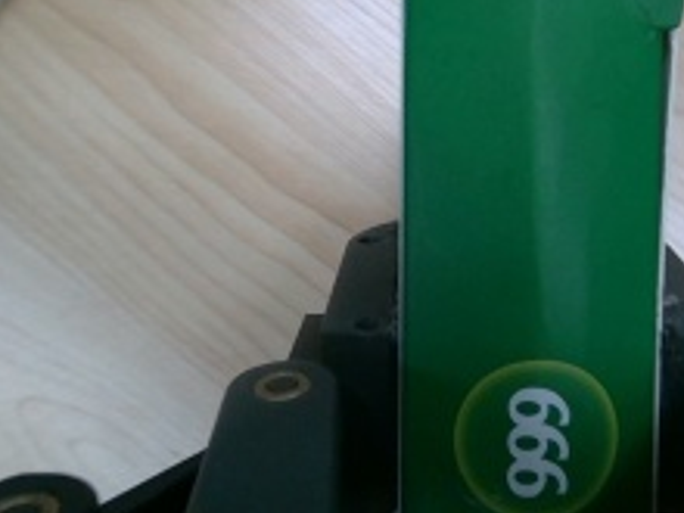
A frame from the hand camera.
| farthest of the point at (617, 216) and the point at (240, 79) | The point at (240, 79). |
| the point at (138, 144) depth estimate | 0.240 meters. |
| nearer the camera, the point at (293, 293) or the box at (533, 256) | The box at (533, 256). |
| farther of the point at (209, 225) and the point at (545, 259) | The point at (209, 225). |
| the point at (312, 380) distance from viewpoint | 0.077 meters. |
